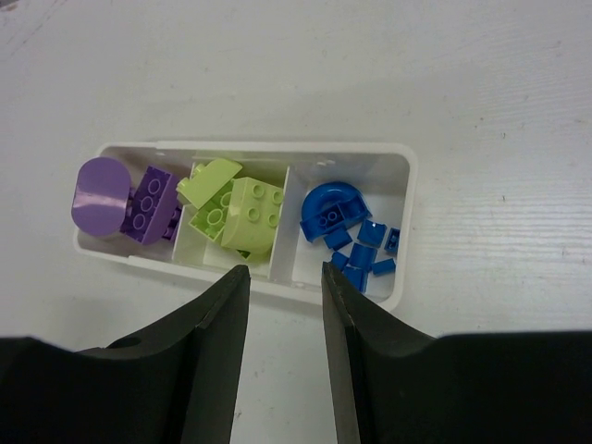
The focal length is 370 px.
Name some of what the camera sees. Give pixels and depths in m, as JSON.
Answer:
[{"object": "white tray", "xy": [277, 148], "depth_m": 0.242}]

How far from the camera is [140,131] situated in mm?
389

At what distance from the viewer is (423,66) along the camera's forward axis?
280 millimetres

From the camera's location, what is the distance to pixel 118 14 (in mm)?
451

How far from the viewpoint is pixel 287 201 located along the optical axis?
25.8 centimetres

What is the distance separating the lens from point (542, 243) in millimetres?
226

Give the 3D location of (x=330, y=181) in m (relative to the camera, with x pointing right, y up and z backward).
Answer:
(0.025, 0.032, -0.274)

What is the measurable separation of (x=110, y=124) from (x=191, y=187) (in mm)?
221

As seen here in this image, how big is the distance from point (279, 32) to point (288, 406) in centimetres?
32.3

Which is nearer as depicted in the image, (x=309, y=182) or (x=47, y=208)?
(x=309, y=182)

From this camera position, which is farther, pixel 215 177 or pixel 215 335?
pixel 215 177

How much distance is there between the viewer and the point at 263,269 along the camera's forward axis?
0.290m

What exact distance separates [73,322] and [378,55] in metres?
0.386

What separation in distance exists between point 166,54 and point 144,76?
3.5cm

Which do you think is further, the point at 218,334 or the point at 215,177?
the point at 215,177

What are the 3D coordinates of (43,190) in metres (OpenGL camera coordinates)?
(-0.307, 0.042, -0.435)

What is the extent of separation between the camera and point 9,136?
0.490 meters

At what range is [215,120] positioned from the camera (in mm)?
351
